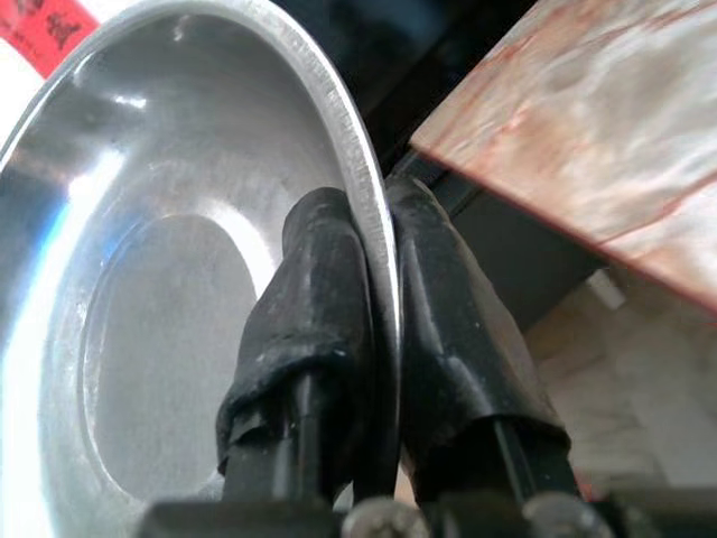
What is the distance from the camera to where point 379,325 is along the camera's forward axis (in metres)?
0.066

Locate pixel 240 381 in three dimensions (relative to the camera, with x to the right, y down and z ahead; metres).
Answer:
(-0.016, 0.016, 0.062)

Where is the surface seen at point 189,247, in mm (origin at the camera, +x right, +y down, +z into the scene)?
(-55, -5, 149)

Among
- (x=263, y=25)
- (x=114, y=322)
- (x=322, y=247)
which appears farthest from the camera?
(x=114, y=322)

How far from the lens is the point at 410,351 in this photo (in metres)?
0.061

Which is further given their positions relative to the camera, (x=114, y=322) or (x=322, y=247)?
(x=114, y=322)

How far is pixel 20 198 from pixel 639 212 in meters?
0.308

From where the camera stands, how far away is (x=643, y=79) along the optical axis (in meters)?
0.356

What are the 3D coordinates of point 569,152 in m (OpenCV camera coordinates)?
(0.171, -0.088, 0.364)

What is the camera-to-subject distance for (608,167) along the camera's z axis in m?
0.316

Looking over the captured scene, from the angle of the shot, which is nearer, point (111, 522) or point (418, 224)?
point (418, 224)

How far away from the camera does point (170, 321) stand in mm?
145

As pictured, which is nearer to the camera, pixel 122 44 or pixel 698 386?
pixel 122 44

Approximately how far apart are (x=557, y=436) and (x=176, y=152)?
0.467ft

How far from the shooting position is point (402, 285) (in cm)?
6.5

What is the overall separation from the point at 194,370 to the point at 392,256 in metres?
0.090

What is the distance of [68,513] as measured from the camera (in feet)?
0.472

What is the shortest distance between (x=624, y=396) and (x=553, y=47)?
0.669 meters

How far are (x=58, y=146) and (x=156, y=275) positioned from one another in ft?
0.212

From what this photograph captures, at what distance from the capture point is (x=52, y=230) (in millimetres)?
174

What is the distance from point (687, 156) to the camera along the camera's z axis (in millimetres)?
265

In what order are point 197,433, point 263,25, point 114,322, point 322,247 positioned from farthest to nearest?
point 114,322
point 197,433
point 263,25
point 322,247
